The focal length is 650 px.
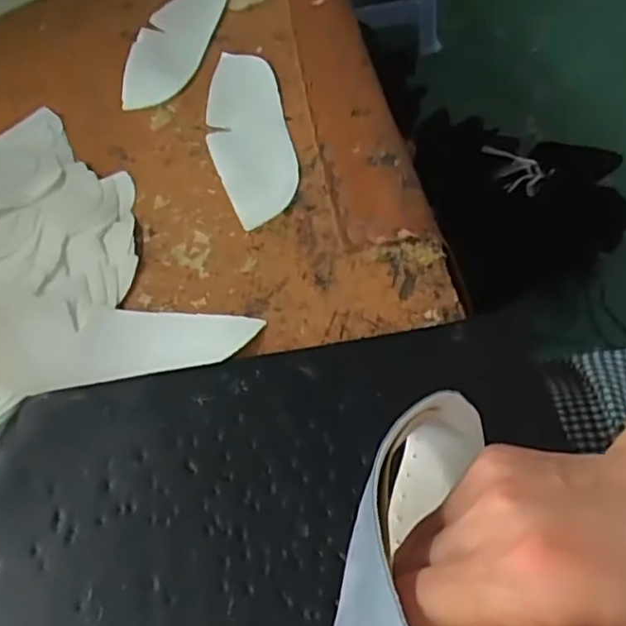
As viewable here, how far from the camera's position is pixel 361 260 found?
0.393 metres

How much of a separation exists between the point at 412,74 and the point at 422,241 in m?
1.357

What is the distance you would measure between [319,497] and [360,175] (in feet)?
0.754

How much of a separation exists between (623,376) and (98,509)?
328 mm

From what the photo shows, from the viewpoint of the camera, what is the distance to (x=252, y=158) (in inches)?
18.00

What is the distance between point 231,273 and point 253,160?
0.102 m

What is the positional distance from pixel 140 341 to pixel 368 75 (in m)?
0.283

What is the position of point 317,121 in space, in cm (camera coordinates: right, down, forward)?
(0.3, -14.0, 47.7)

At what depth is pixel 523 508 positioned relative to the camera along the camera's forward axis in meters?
0.198

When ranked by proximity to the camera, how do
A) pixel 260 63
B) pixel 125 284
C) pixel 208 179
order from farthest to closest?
1. pixel 260 63
2. pixel 208 179
3. pixel 125 284

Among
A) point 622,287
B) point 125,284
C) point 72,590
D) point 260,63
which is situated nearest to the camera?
point 72,590

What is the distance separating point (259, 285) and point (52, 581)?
190 millimetres

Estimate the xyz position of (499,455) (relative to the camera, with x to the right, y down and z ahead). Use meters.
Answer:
(0.065, 0.049, 0.226)

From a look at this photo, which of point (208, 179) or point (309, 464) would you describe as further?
point (208, 179)

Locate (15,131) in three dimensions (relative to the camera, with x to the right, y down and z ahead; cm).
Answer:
(-22.1, -13.5, 48.5)

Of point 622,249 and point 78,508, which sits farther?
point 622,249

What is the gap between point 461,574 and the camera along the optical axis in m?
0.192

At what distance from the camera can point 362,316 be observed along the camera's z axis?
0.369 meters

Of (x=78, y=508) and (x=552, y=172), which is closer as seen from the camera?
(x=78, y=508)

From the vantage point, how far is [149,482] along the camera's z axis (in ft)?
0.953

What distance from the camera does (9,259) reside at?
1.208 ft

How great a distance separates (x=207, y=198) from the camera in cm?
43.8

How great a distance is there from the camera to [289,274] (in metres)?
0.391
